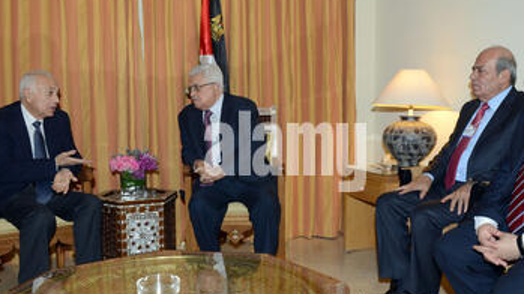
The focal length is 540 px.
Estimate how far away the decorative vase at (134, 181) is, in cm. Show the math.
Edges: (120, 182), (146, 182)
Real size: about 16.6 cm
Apparent size = 146 - 120 = 26 px
Distance from the camera = focal length * real size / apparent size = 540 * 16.6 / 26 = 344.8 cm
